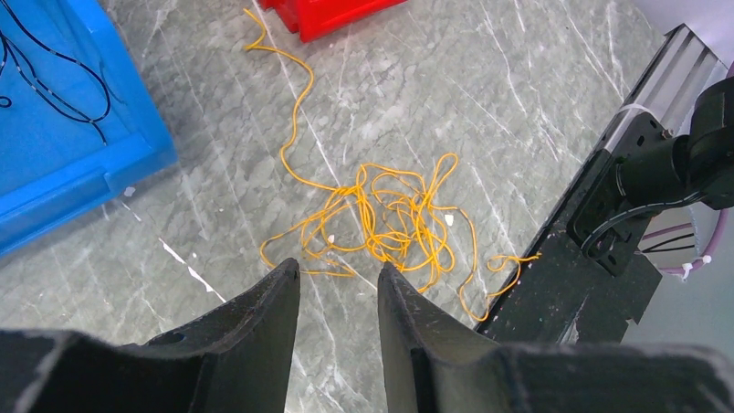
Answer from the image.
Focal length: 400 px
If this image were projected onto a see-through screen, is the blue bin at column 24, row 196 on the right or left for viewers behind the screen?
Right
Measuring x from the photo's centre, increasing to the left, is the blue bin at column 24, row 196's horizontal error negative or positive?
Positive
